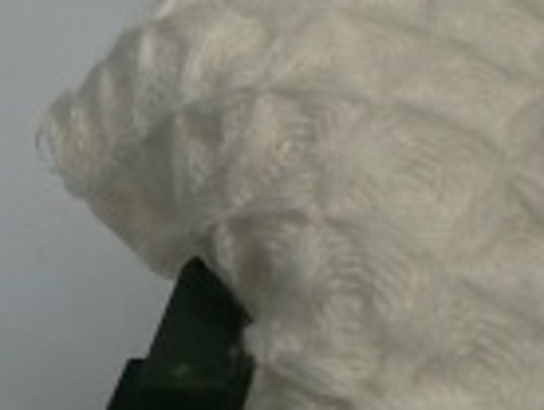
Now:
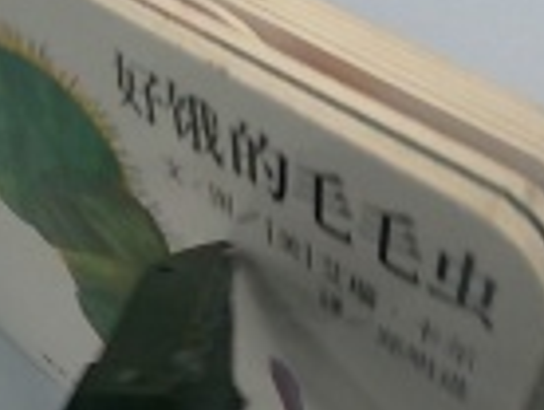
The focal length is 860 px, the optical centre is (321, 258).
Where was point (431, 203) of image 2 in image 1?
out of view
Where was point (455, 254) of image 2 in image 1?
out of view
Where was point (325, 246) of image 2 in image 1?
out of view
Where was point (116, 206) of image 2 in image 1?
out of view
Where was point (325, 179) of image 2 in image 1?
out of view
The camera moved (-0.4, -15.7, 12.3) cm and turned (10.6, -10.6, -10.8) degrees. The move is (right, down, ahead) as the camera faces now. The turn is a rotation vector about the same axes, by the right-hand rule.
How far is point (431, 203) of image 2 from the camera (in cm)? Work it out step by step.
In image 1: out of view, so can't triangulate
Depth by eye ≈ 7.2 cm
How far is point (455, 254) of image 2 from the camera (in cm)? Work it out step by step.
In image 1: out of view, so can't triangulate
Depth by eye ≈ 7.3 cm
